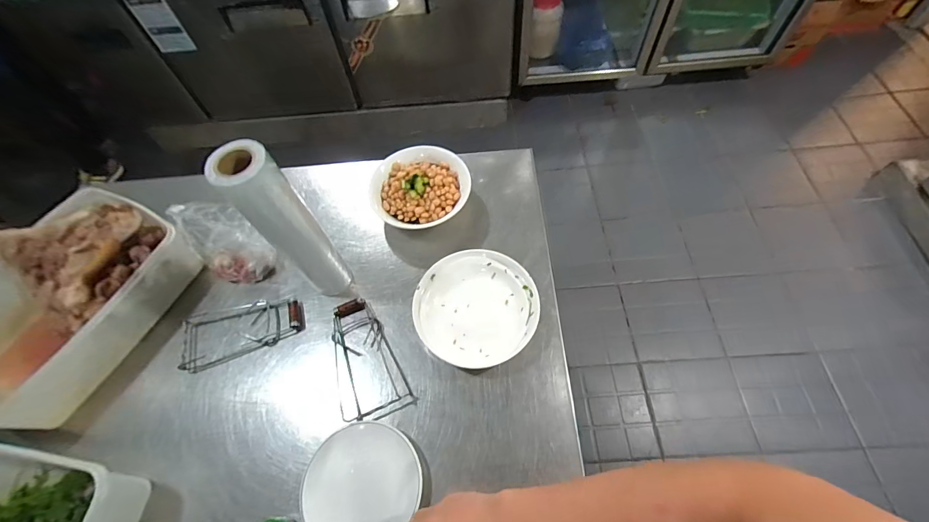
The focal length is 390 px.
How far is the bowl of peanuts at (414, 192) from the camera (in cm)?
74.7
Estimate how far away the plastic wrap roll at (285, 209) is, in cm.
56.4
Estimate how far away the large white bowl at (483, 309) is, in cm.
63.3
